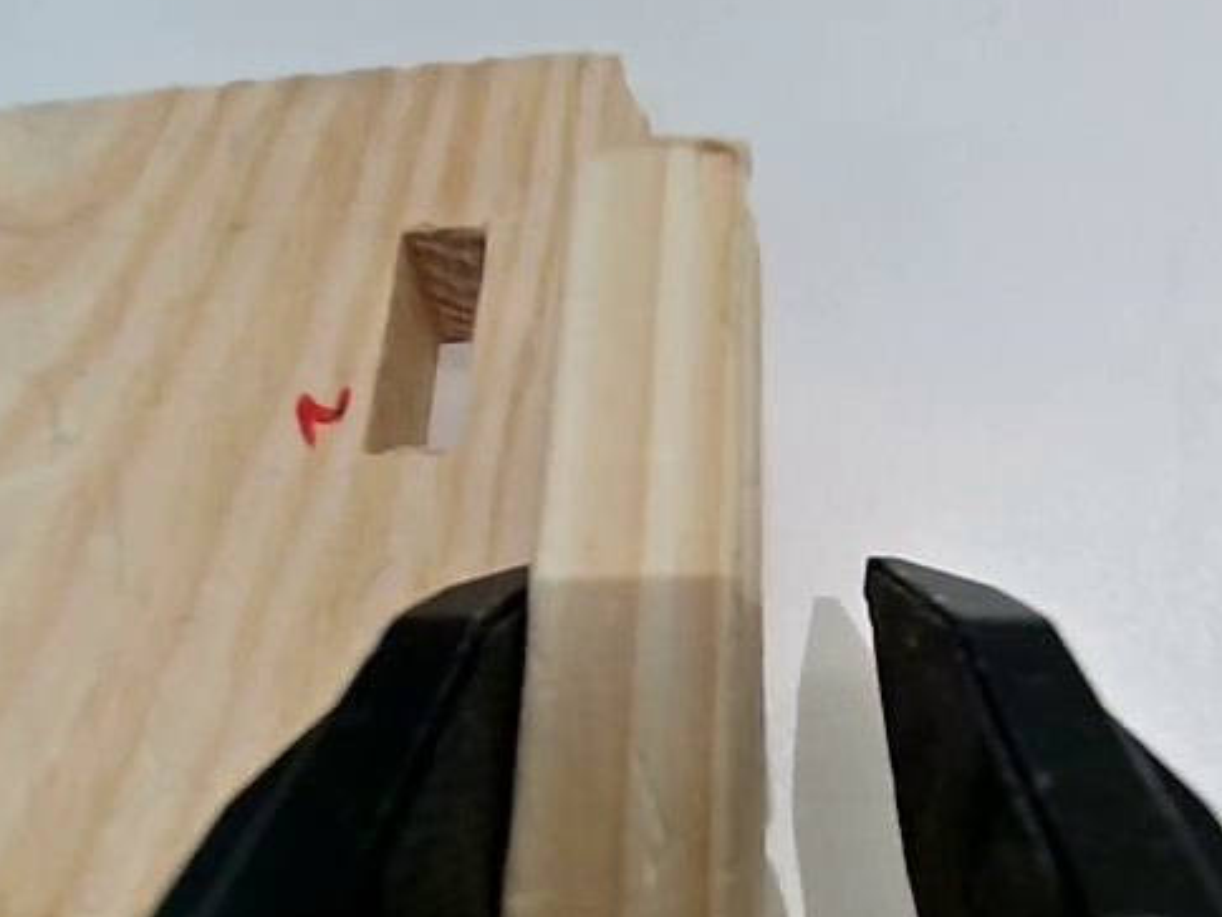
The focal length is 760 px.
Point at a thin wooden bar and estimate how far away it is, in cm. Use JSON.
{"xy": [647, 362], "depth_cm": 9.1}
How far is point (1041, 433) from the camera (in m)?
0.125
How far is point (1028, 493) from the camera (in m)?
0.122
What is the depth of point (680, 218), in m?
0.099
